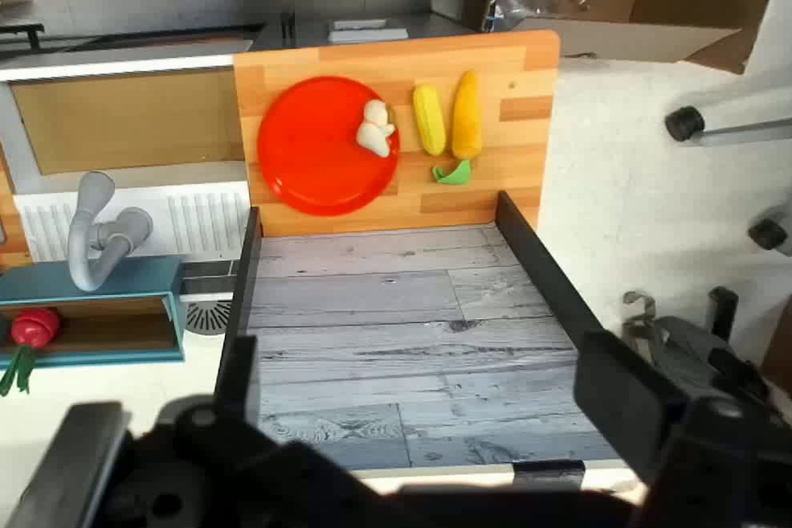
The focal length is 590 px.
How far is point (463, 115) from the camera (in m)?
0.71
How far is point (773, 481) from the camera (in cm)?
11.2
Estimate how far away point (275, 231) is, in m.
0.80
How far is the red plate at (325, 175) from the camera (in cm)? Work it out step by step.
Real size: about 17.5 cm
Edge pixels: (258, 146), (398, 146)
Size in the image = 398 - 258 = 140 px
Distance from the camera = focal length * real size / size in the image = 590 * 17.5 / 140 = 73.8 cm
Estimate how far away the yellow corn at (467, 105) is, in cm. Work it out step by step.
Real size: about 10.1 cm
Edge pixels: (467, 71), (467, 158)
Size in the image = 158 - 71 = 87 px
Distance from the camera = focal length * real size / size in the image = 590 * 10.1 / 87 = 68.5 cm
